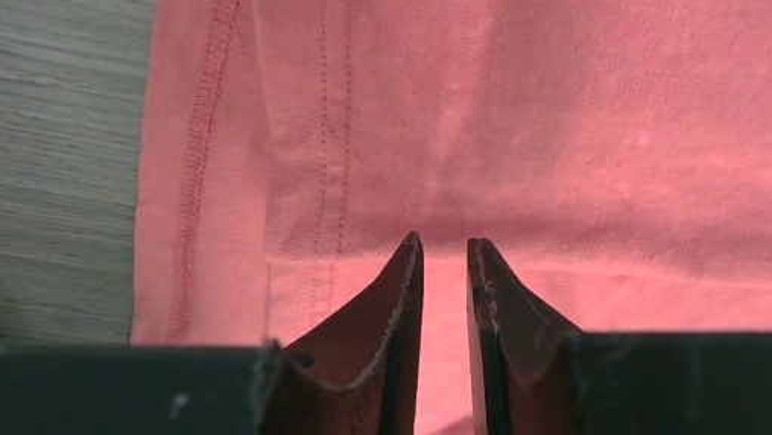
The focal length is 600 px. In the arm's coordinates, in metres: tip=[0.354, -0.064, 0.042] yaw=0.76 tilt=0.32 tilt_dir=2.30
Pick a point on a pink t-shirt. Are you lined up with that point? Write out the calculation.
Pink t-shirt: at (628, 41)
Going straight down, the gripper lands at: (448, 193)
Offset right in the picture ≈ 0.045 m
Offset up in the picture ≈ 0.044 m
Picture right, in the arm's axes = (cos(yaw), sin(yaw)) = (cos(0.76), sin(0.76)) = (0.725, 0.689)
Picture up, in the arm's axes = (-sin(yaw), cos(yaw)) = (-0.689, 0.725)
Move = offset right * picture right + offset up * picture up = 0.045 * (0.725, 0.689) + 0.044 * (-0.689, 0.725) = (0.002, 0.063) m
New position = tip + move = (0.354, -0.064) + (0.002, 0.063) = (0.356, -0.001) m
Length of the move = sqrt(0.002^2 + 0.063^2) = 0.063 m
Lined up (within 0.02 m)? 0.063 >= 0.02, so no
